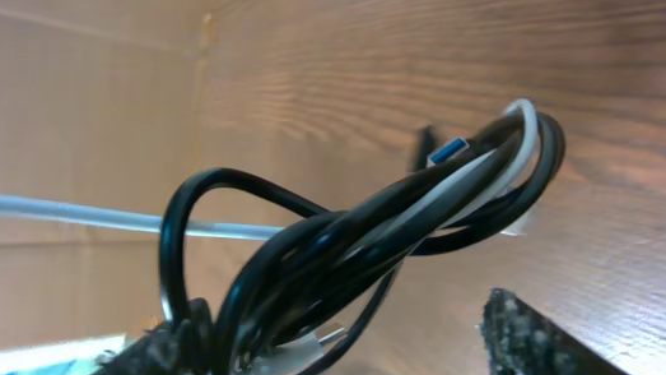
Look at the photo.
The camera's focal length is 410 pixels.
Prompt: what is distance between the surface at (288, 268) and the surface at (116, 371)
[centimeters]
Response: 4.7 centimeters

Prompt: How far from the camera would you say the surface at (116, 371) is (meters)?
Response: 0.068 meters

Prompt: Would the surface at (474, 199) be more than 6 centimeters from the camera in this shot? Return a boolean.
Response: true

